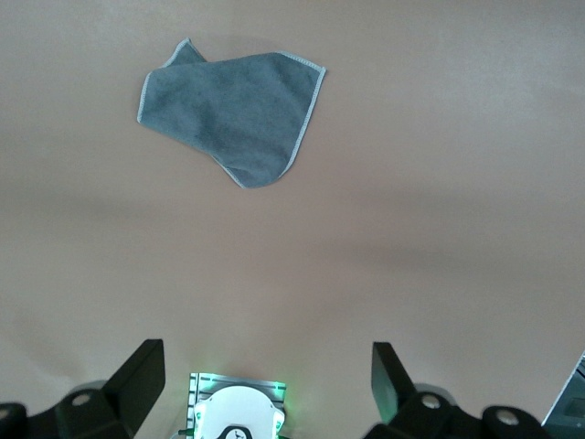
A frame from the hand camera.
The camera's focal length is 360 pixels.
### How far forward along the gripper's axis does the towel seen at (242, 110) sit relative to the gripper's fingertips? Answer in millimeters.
393 millimeters in the pointing direction.

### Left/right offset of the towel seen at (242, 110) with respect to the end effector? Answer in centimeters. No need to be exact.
My estimate is 6 centimeters to the left.

